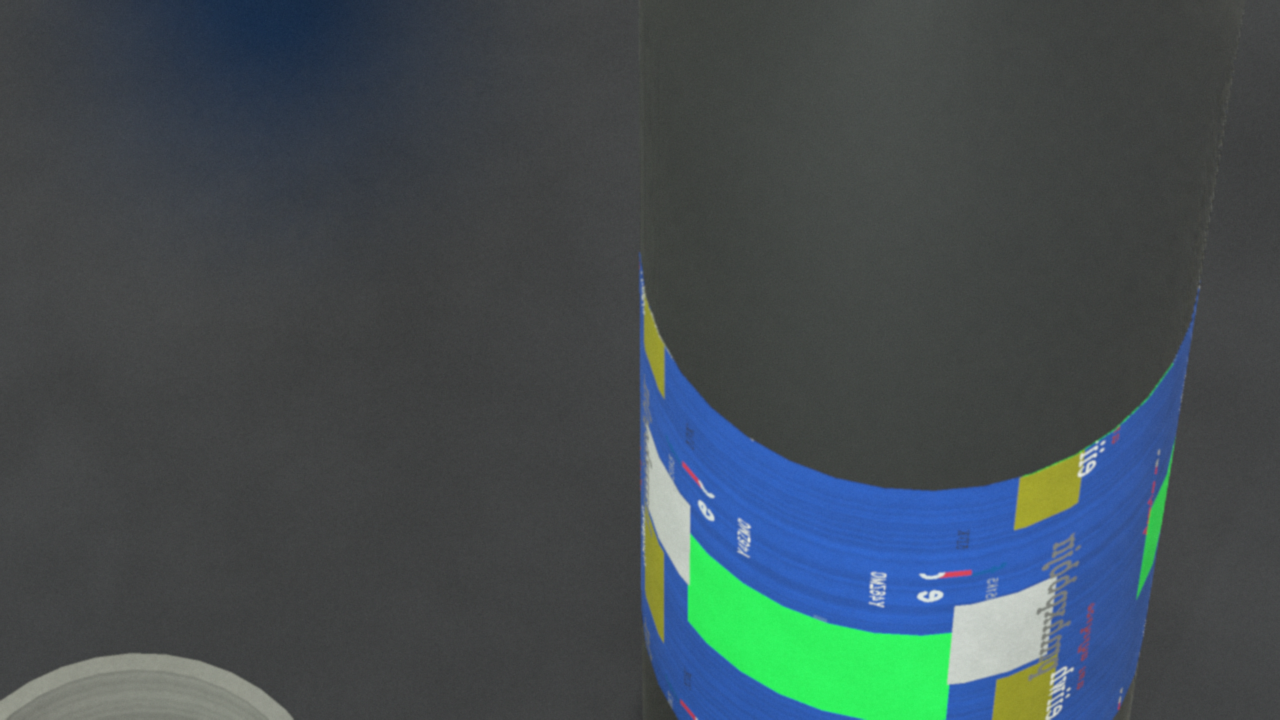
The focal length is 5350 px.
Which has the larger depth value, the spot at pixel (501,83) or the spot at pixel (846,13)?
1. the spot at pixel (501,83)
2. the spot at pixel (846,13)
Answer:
1. the spot at pixel (501,83)
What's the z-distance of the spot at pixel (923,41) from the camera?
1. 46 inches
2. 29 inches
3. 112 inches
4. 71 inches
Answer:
2. 29 inches
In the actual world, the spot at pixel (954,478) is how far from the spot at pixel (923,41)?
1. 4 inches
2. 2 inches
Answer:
1. 4 inches
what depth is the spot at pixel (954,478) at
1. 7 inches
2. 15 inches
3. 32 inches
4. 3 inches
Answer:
3. 32 inches
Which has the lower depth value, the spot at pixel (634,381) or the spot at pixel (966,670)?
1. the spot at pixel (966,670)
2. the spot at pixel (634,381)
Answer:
1. the spot at pixel (966,670)
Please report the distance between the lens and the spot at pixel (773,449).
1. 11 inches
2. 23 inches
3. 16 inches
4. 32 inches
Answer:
4. 32 inches
